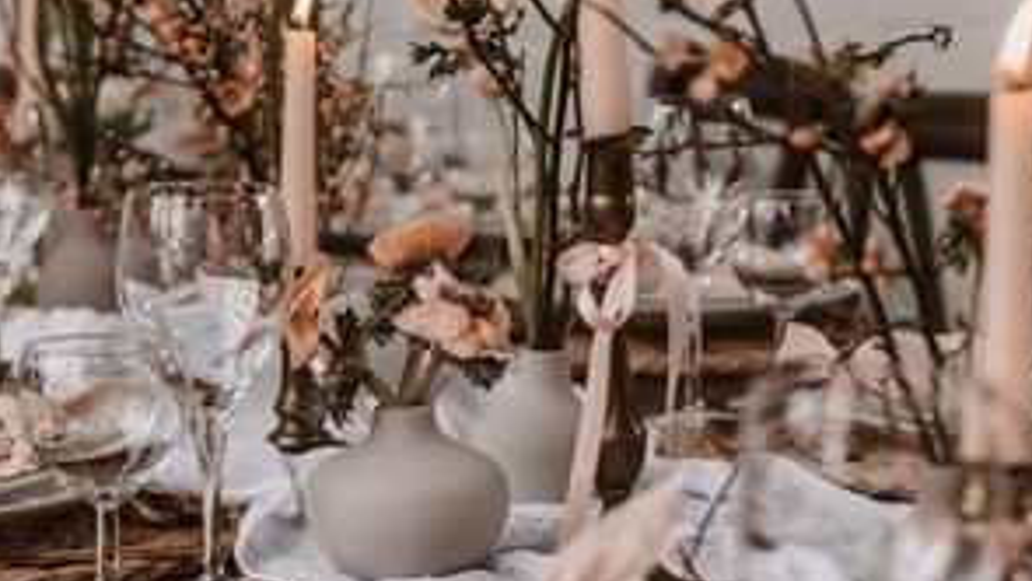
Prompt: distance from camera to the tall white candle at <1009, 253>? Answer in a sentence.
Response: The tall white candle at <1009, 253> sits about 7.1 ft away.

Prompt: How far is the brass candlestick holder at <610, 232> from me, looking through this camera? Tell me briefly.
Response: About 9.2 ft.

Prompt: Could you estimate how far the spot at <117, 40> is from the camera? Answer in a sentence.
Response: The spot at <117, 40> sits about 12.0 ft away.

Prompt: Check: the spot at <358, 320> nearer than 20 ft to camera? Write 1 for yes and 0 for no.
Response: 1

